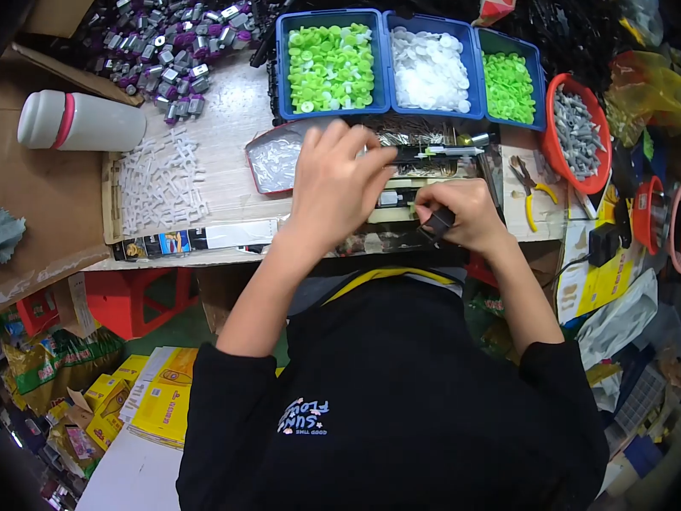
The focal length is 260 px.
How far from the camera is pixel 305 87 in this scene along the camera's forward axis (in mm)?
250

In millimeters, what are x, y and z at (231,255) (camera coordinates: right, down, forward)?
(-146, 0, 330)

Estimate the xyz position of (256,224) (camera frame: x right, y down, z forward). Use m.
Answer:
(-0.109, -0.039, 0.323)

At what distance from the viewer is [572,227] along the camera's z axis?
330 millimetres

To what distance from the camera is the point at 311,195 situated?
216 millimetres

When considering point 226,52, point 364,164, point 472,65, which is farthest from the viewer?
point 226,52

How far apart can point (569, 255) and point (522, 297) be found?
0.23 meters

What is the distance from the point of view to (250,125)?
0.29 metres

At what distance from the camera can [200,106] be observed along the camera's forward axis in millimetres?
276

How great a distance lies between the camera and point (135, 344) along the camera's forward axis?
1.22 metres

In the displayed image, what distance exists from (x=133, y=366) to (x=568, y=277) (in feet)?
6.08

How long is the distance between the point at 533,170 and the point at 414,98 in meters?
0.23

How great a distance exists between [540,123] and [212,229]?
0.49m

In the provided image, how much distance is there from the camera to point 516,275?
0.25 meters

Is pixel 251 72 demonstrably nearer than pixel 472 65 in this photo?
No

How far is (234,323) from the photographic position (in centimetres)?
26.4

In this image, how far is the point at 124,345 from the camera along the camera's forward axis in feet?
3.99

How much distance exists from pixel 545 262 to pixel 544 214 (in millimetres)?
192

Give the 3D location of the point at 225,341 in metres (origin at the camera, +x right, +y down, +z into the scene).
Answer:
(-0.132, 0.098, 0.267)

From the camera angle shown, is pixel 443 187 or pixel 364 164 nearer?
pixel 364 164

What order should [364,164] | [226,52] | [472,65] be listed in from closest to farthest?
1. [364,164]
2. [472,65]
3. [226,52]

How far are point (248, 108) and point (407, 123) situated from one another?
0.672ft
